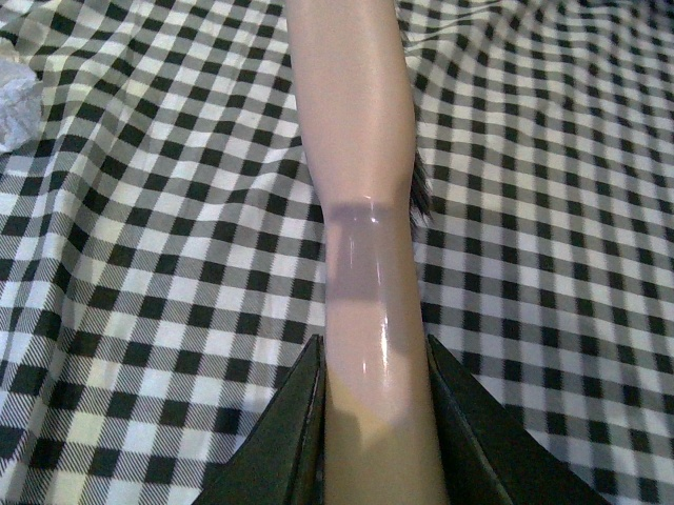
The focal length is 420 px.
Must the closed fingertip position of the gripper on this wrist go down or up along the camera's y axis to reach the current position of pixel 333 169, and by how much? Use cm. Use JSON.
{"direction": "up", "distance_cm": 4.5}

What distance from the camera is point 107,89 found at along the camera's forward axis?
21.1 centimetres

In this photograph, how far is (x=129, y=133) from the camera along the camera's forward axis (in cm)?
20.6

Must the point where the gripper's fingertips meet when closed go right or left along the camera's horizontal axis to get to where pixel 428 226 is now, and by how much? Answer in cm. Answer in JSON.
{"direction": "right", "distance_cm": 3.9}

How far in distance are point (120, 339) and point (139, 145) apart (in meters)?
0.095

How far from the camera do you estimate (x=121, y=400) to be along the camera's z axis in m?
0.161

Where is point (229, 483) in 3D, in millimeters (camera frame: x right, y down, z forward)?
(-16, 33, 61)

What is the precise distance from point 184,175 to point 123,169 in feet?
0.091

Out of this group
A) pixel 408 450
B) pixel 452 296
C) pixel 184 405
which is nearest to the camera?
pixel 408 450

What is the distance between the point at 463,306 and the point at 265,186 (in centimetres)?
11.2

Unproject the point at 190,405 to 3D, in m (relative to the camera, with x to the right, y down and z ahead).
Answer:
(-0.058, 0.058, 0.164)

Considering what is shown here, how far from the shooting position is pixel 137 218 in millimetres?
190

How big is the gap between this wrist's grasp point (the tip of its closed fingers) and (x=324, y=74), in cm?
7.9

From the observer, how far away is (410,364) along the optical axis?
87mm

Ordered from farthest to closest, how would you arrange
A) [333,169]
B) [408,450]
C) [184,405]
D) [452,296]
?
1. [452,296]
2. [184,405]
3. [333,169]
4. [408,450]

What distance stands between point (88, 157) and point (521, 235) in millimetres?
219

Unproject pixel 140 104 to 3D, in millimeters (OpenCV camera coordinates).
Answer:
(-101, -79, 214)

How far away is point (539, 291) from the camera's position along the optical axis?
21.3 centimetres

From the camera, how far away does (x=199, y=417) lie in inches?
6.43

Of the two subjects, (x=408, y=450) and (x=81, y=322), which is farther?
(x=81, y=322)

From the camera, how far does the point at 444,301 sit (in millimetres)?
202

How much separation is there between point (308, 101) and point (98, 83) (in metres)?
0.151

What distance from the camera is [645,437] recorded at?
19.1 cm

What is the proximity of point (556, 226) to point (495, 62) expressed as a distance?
0.122m

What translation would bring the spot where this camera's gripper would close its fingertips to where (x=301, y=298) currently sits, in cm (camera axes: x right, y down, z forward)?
(-2.4, -0.4, 8.9)

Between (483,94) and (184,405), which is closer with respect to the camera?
(184,405)
